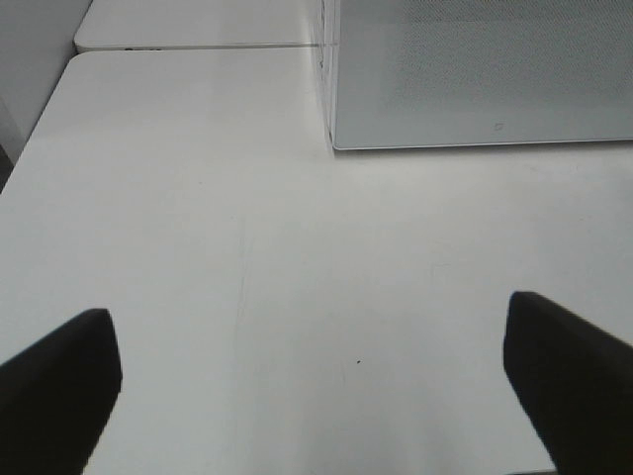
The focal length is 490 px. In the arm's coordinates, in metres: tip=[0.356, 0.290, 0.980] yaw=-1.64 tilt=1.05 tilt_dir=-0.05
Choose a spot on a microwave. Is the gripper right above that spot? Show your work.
Microwave: pixel (418, 73)
Spot straight below the gripper: below the picture
Offset right in the picture ≈ 0.098 m
Offset up in the picture ≈ 0.344 m
Picture right, in the arm's axes = (cos(yaw), sin(yaw)) = (cos(-1.64), sin(-1.64)) = (-0.069, -0.998)
Picture up, in the arm's axes = (-sin(yaw), cos(yaw)) = (0.998, -0.069)
Move = offset right · picture right + offset up · picture up = 0.098 · (-0.069, -0.998) + 0.344 · (0.998, -0.069) = (0.337, -0.122) m
New position = tip + move = (0.356, 0.290) + (0.337, -0.122) = (0.693, 0.168) m
Length of the move = √(0.337² + (-0.122)²) = 0.358 m
Lined up (within 0.02 m)? 0.358 ≥ 0.02, so no
